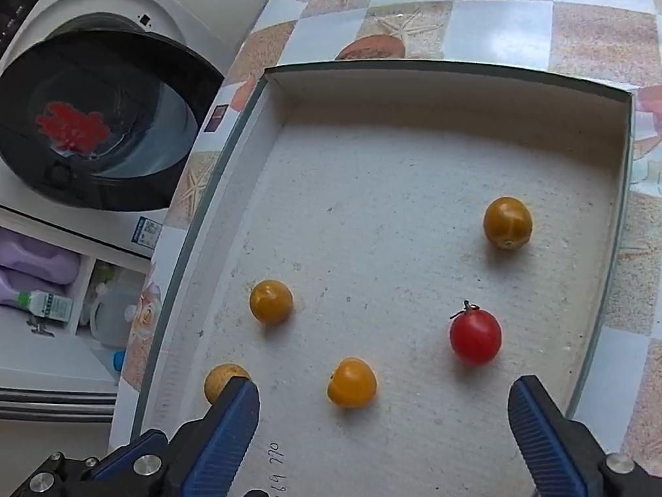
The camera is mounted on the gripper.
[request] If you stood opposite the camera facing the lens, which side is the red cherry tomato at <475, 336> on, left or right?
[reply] Left.
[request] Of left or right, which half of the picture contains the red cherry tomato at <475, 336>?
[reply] Right.
